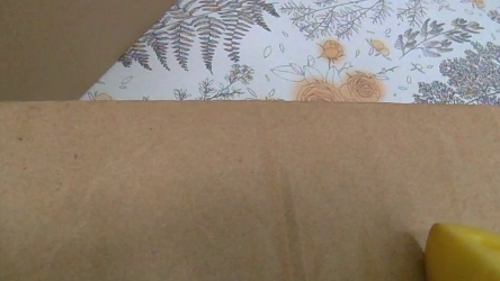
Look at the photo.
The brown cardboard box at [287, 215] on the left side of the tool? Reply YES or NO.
NO.
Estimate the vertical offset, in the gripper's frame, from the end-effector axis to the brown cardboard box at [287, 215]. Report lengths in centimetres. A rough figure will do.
A correction of 1 cm up.
